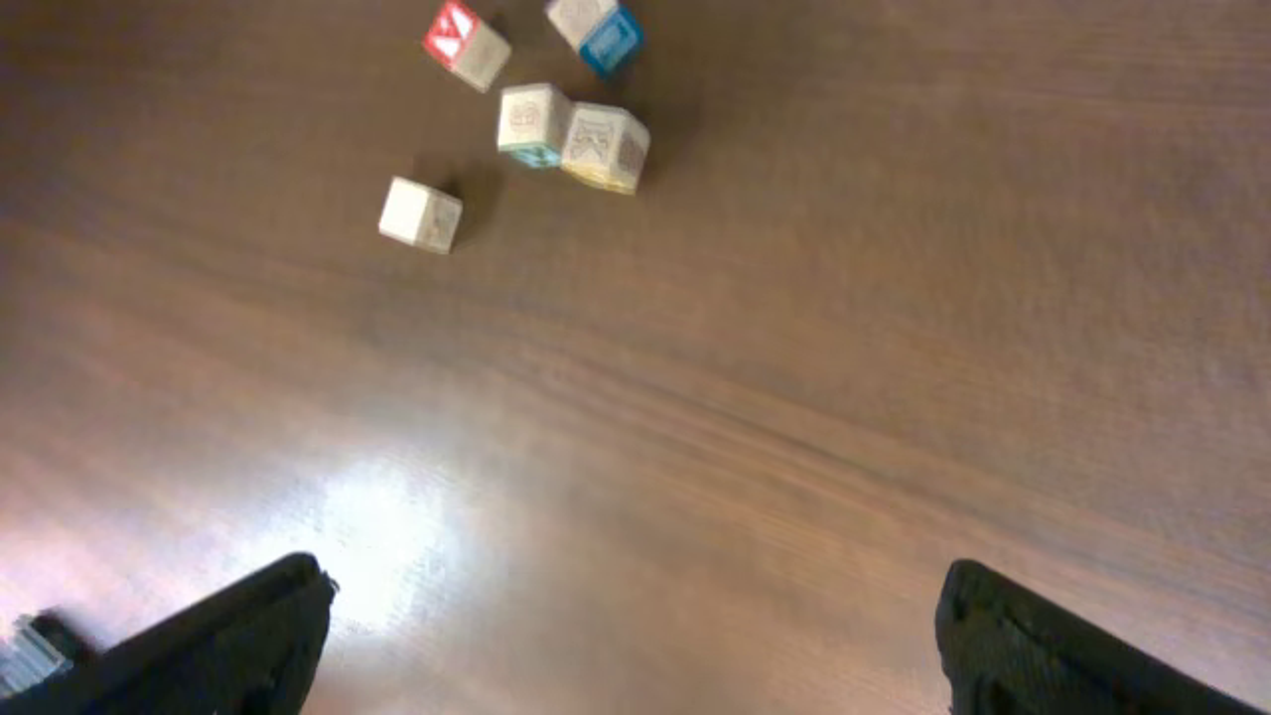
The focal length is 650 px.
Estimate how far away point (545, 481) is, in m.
0.345
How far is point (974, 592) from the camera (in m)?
0.086
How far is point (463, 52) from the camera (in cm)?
35.4
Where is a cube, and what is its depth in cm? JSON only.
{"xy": [422, 211], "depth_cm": 35.6}
